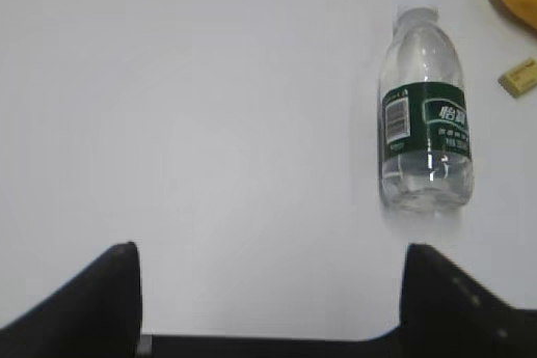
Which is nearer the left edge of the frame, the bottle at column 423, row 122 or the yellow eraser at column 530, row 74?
the bottle
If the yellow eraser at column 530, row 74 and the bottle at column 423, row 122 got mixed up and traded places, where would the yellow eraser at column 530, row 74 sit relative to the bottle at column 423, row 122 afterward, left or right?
left
